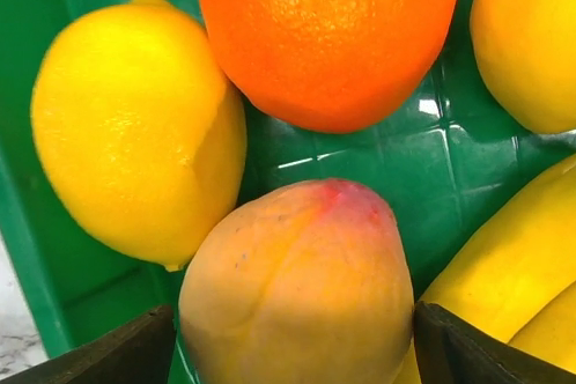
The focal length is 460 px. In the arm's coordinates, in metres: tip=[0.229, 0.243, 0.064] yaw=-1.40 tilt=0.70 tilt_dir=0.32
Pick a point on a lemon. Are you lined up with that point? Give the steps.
Lemon: pixel (137, 110)
Spot straight below the gripper: (295, 317)
Error right in the image ≈ -0.042 m
Error up in the image ≈ 0.065 m
Image right, in the arm's axes = (cos(yaw), sin(yaw)) = (cos(-1.40), sin(-1.40)) = (0.170, -0.985)
Image up, in the arm's axes = (-sin(yaw), cos(yaw)) = (0.985, 0.170)
Move = error right * image right + error up * image up = -0.042 * (0.170, -0.985) + 0.065 * (0.985, 0.170) = (0.057, 0.052) m
Target = tip + move = (0.229, 0.243) + (0.057, 0.052) = (0.286, 0.295) m
Distance to move = sqrt(0.057^2 + 0.052^2) = 0.077 m
Lined up (within 0.02 m)? 0.077 >= 0.02, so no
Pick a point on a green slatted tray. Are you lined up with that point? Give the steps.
Green slatted tray: pixel (447, 159)
Spot straight below the gripper: (295, 317)
Error right in the image ≈ 0.054 m
Error up in the image ≈ 0.052 m
Image right, in the arm's axes = (cos(yaw), sin(yaw)) = (cos(-1.40), sin(-1.40)) = (0.170, -0.985)
Image up, in the arm's axes = (-sin(yaw), cos(yaw)) = (0.985, 0.170)
Move = error right * image right + error up * image up = 0.054 * (0.170, -0.985) + 0.052 * (0.985, 0.170) = (0.060, -0.044) m
Target = tip + move = (0.229, 0.243) + (0.060, -0.044) = (0.289, 0.199) m
Distance to move = sqrt(0.060^2 + (-0.044)^2) = 0.074 m
Lined up (within 0.02 m)? 0.074 >= 0.02, so no
